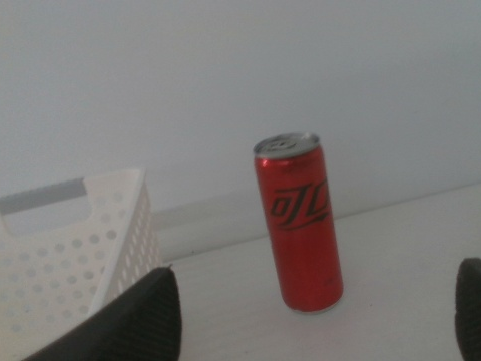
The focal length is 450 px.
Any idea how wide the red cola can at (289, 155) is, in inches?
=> approximately 2.1in
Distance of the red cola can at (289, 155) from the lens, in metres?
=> approximately 0.343m
